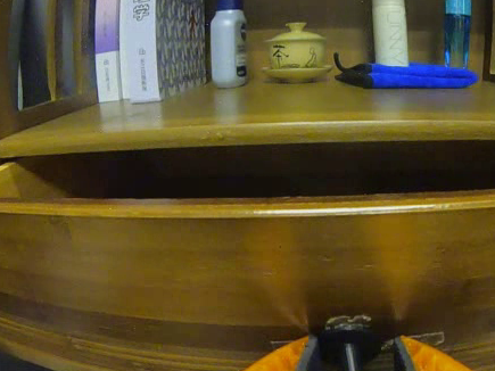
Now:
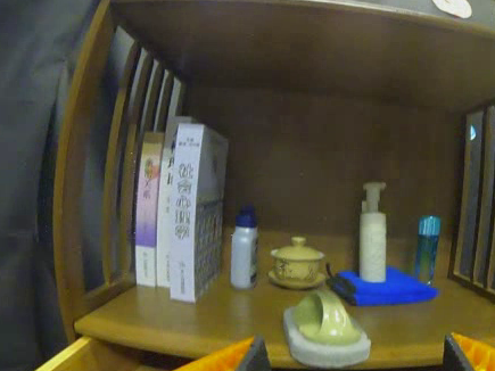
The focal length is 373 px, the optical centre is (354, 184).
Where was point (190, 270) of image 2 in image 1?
[152, 59]
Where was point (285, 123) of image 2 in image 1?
out of view
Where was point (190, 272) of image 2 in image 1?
[152, 61]
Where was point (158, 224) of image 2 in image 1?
[120, 22]
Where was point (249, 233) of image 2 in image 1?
[233, 16]
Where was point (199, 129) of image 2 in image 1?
out of view
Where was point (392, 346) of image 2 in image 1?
[427, 118]
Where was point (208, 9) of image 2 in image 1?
out of view
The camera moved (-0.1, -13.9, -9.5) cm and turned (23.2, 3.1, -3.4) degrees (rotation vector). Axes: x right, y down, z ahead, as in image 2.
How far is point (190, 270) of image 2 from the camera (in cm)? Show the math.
Match in image 1: (152, 59)
Lens distortion: too large to triangulate
Depth: about 41.5 cm
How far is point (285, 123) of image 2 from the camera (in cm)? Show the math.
Match in image 1: out of view, so can't triangulate
Depth: about 65.6 cm
